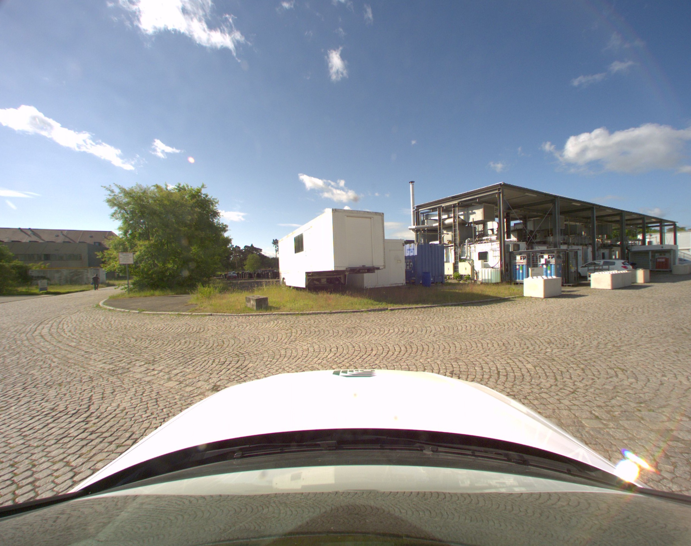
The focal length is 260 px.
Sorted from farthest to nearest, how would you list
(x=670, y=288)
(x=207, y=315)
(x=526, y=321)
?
(x=670, y=288), (x=207, y=315), (x=526, y=321)

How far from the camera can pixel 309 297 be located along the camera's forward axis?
39.0 feet

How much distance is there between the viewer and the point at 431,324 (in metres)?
6.76

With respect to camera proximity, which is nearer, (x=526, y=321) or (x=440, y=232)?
(x=526, y=321)

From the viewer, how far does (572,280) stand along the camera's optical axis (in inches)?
645

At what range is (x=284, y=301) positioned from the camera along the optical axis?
36.9ft

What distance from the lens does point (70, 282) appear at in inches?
1378

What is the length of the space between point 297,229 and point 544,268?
1346 cm

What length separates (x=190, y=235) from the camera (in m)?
20.6

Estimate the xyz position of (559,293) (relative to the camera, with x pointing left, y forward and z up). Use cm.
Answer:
(-931, 1153, -96)

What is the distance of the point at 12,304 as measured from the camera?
16262 mm

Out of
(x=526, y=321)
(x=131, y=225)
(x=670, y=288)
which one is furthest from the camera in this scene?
(x=131, y=225)

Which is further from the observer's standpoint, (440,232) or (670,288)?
(440,232)

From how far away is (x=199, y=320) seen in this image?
8681 millimetres

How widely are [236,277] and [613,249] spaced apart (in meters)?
56.2

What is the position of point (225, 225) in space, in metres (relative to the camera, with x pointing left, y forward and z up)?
(15.35, 31.79, 5.64)

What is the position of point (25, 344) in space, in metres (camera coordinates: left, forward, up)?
(8.07, 6.43, -1.79)

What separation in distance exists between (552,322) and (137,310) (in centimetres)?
1464

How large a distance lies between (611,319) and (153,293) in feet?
75.6

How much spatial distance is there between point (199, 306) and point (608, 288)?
65.4 feet

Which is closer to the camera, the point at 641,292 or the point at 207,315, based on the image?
the point at 207,315

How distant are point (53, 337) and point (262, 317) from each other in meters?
5.44

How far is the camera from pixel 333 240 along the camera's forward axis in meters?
10.3
